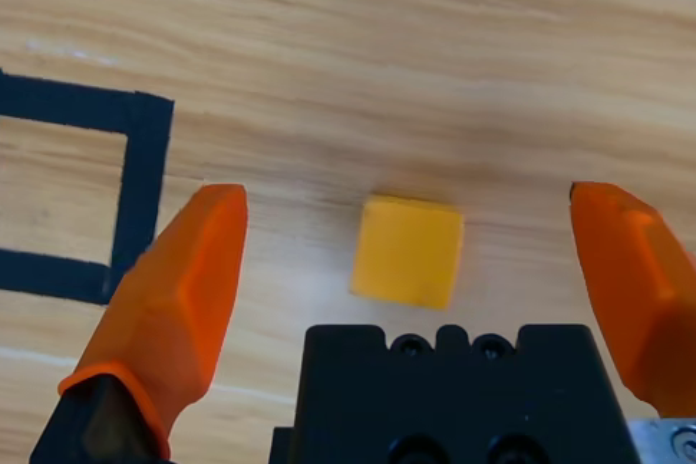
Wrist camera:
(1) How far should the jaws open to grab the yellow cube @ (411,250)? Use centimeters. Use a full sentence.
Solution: The span of the yellow cube @ (411,250) from edge to edge is 4.5 cm.
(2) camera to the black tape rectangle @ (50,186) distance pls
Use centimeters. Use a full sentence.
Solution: The estimated depth of the black tape rectangle @ (50,186) from the camera is 26.2 cm.
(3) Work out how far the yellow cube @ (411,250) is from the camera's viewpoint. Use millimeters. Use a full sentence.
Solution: The depth of the yellow cube @ (411,250) is 244 mm.
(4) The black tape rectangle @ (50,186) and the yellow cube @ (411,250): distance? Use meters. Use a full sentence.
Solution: Going straight from the black tape rectangle @ (50,186) to the yellow cube @ (411,250) covers 0.171 m.
